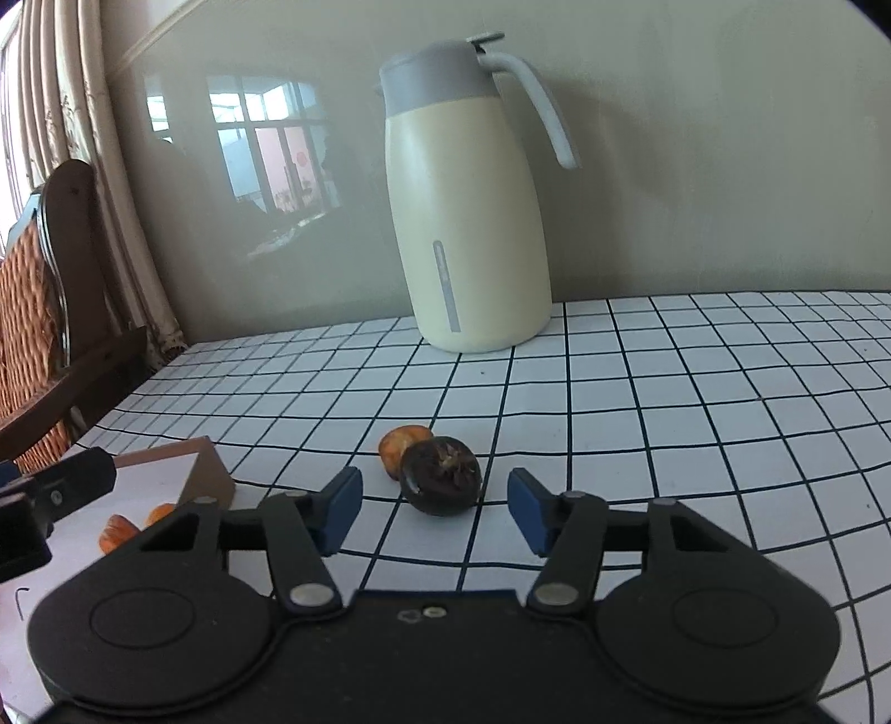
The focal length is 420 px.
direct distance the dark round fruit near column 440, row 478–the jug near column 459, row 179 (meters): 0.222
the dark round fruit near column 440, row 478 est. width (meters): 0.041
